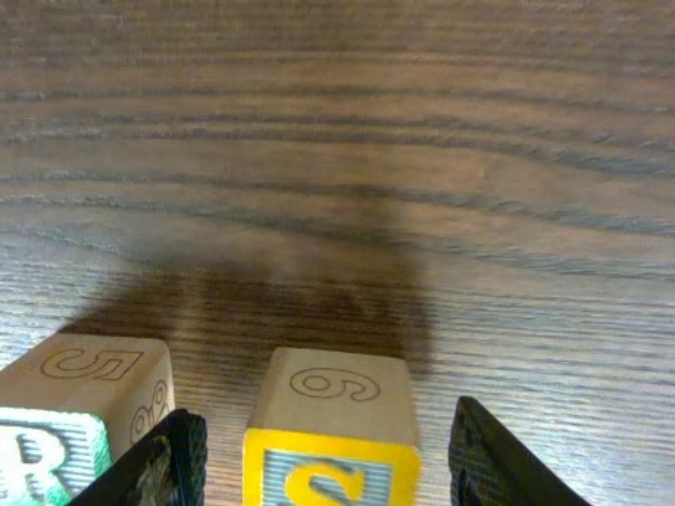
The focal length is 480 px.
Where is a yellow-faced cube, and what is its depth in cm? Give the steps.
Pixel: (331, 436)
Edge pixels: (246, 439), (416, 439)
Size in the image = 416 - 246 = 170 px
Actual size ≈ 2.9 cm
Distance = focal length × actual size / size in the image = 480 × 2.9 / 170 = 8.2 cm
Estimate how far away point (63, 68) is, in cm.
9.7
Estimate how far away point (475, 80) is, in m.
0.090
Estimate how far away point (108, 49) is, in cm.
9.5
